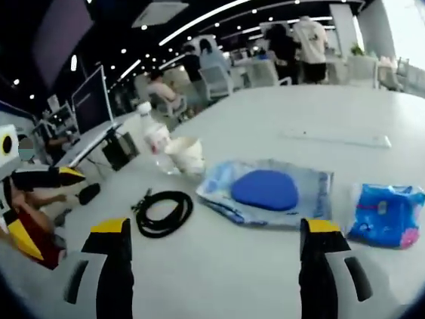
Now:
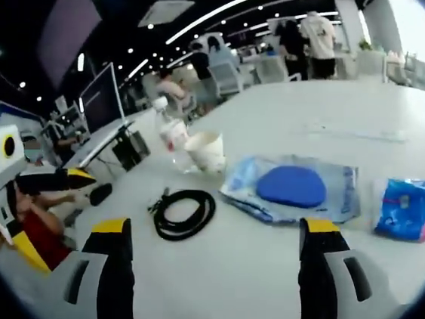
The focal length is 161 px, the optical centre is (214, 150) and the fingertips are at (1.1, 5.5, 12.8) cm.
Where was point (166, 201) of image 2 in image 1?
[148, 201]
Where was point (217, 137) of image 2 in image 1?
[196, 141]
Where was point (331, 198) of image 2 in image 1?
[304, 202]
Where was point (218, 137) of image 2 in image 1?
[196, 141]
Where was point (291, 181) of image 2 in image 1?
[265, 185]
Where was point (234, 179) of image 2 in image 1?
[209, 182]
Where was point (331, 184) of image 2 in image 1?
[304, 189]
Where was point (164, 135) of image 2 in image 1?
[147, 138]
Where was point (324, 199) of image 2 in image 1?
[296, 203]
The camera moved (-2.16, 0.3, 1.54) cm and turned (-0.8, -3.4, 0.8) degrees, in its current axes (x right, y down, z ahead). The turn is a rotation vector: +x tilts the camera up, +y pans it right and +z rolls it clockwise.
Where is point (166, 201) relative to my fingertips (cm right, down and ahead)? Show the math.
Same point in image 1: (148, 201)
Lens distortion: small
Corrected for the turn = (148, 201) rotated by (0.8, 3.4, -0.8) degrees = (160, 198)
Disparity in x = 160 - 166 = -6 px, too small to triangulate
Depth by eye ~ 27.8 cm
Right of the camera ~ -9.0 cm
Down from the camera ~ 9.5 cm
From the fingertips = (right, down, depth) - fingertips = (-9.0, 9.5, 27.8) - (1.1, 5.5, 12.8) = (-10.1, 4.0, 15.0) cm
Between the fingers? no
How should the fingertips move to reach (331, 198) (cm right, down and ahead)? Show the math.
Same point in image 1: (304, 202)
Lens distortion: too large to triangulate
Depth by eye ~ 16.6 cm
Right of the camera ~ 15.7 cm
Down from the camera ~ 6.4 cm
From the fingertips = (right, down, depth) - fingertips = (15.7, 6.4, 16.6) - (1.1, 5.5, 12.8) = (14.6, 0.9, 3.8) cm
Between the fingers? no
